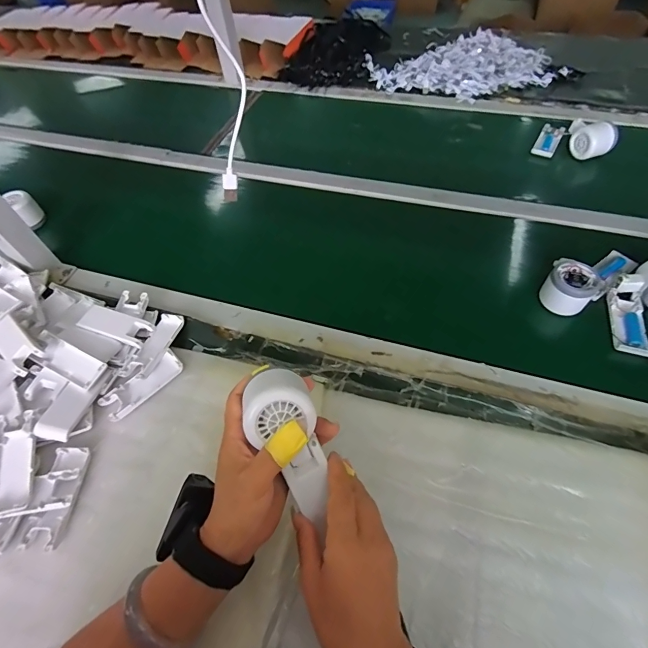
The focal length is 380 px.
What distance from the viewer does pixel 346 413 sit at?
45.6 centimetres

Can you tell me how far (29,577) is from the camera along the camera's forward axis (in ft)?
1.24

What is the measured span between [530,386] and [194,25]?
132.6 cm

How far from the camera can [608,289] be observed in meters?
0.53

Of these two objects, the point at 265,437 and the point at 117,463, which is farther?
the point at 117,463

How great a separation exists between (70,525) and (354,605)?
322mm

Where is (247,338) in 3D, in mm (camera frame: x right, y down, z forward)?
(-107, 20, 530)

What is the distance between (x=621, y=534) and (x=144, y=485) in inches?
19.50

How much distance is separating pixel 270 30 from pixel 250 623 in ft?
4.41

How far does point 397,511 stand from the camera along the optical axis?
40.2 cm

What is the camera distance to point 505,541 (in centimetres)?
37.7

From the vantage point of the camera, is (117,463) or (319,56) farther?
(319,56)

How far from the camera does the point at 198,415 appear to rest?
0.46 metres

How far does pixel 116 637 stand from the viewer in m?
0.29

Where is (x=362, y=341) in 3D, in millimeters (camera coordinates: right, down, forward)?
(52, 23, 519)

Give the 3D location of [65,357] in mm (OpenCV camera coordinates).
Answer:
(-329, 43, 486)

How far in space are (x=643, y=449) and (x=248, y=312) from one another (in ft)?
1.65

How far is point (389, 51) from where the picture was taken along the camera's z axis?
1.03m

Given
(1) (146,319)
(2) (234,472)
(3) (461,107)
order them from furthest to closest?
(3) (461,107) → (1) (146,319) → (2) (234,472)

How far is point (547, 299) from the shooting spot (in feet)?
1.75

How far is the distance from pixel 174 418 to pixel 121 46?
1191 mm

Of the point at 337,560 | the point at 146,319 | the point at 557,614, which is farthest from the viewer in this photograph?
the point at 146,319

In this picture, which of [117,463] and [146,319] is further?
[146,319]
